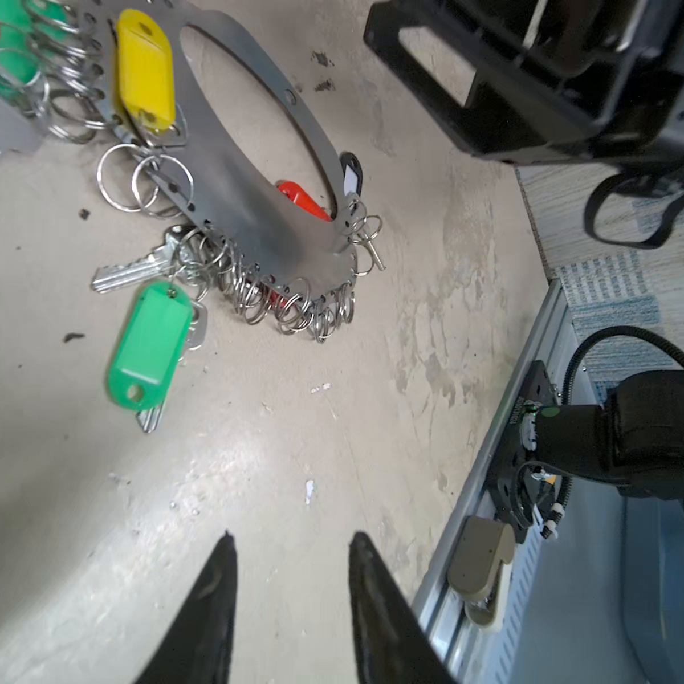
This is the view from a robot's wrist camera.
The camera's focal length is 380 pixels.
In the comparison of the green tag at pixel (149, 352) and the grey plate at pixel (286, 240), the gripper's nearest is the green tag.
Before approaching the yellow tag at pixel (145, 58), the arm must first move 57 millimeters to the left and 110 millimeters up.
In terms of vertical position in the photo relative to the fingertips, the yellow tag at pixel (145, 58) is further up.
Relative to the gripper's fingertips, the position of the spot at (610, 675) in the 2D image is lower.
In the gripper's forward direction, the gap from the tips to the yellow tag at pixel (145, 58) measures 123 millimeters.
